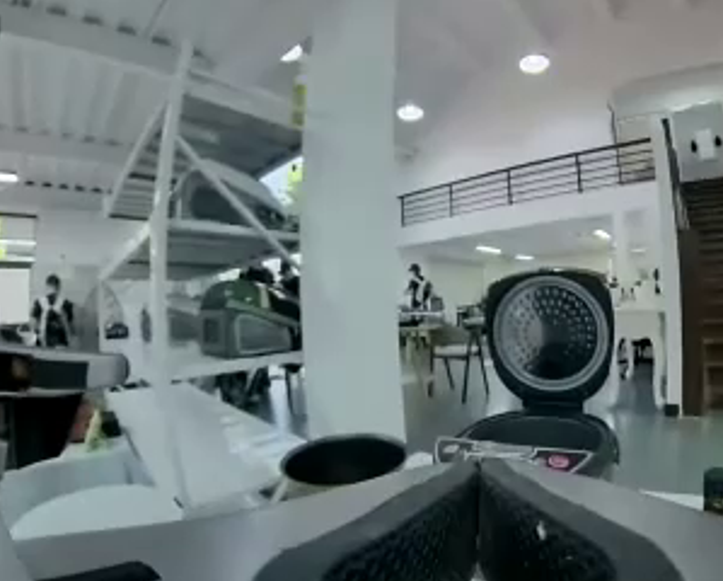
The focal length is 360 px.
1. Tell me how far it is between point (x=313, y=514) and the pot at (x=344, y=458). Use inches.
Around 28.8 in.
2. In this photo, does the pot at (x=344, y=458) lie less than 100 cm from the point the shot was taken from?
Yes.
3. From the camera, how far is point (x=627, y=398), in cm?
The camera is 231.0 cm from point (x=627, y=398).
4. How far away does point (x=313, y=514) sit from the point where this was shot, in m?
Roughly 0.080 m from the viewpoint.
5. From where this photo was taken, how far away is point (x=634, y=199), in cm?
It's about 457.3 cm away.
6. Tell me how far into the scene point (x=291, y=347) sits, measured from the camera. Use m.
Roughly 1.310 m from the viewpoint.
